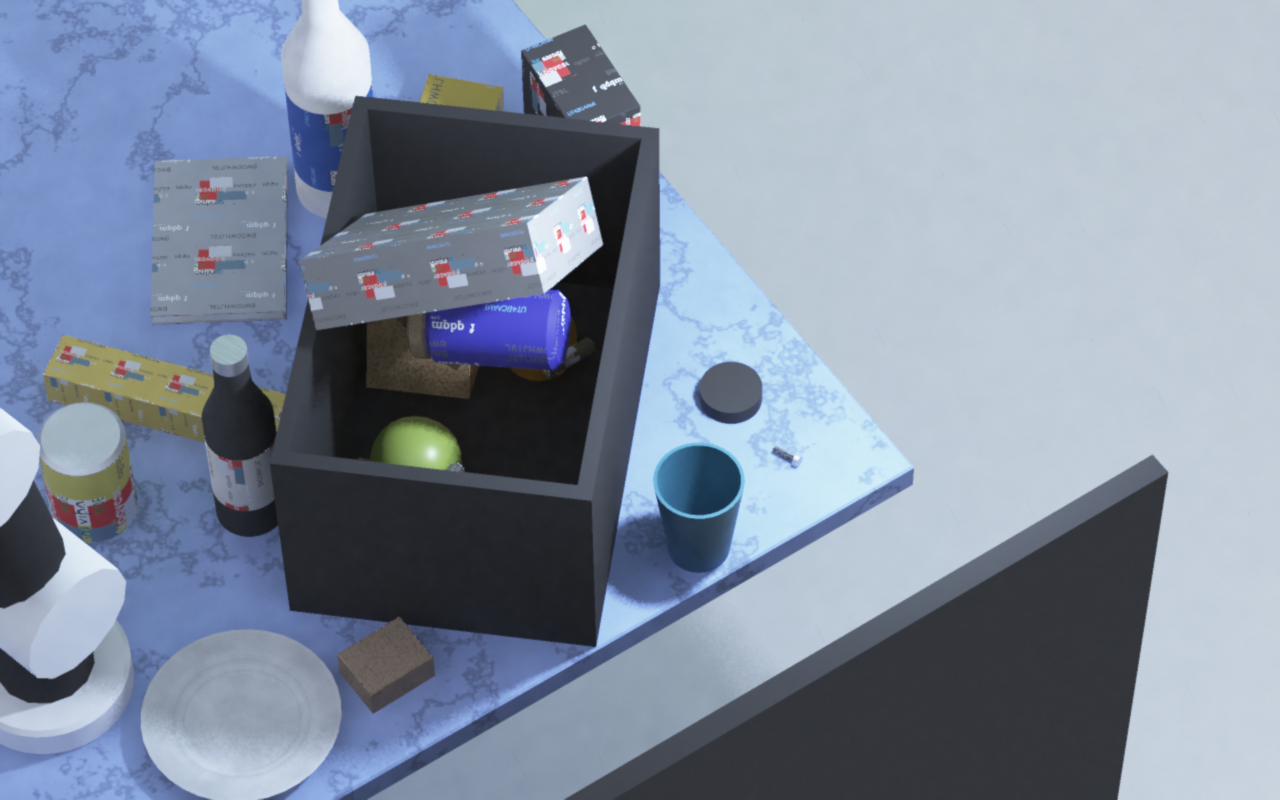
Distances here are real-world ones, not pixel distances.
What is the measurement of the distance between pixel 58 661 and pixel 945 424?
149.2cm

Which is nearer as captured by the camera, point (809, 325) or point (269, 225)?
point (269, 225)

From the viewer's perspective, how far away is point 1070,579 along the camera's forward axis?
347.6 centimetres

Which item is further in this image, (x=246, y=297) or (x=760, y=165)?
(x=760, y=165)

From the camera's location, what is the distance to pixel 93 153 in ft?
13.33

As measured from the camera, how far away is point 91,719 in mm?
3685

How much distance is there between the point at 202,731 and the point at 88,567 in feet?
0.70

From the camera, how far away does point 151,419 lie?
12.717 ft

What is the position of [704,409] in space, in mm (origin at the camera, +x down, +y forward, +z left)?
(8, 3890, -56)

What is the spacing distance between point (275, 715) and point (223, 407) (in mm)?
259

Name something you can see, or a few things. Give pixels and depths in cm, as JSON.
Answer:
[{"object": "box", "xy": [451, 253], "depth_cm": 359.9}, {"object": "bottle", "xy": [239, 442], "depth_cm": 371.0}]

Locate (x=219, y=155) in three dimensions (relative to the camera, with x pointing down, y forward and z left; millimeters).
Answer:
(-220, 4060, 378)

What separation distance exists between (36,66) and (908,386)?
1.17m

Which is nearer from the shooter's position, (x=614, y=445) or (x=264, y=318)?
(x=614, y=445)

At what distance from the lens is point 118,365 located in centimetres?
387.8

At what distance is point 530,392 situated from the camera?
3.90 metres

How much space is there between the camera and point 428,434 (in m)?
3.78

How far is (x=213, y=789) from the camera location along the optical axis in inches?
144.42
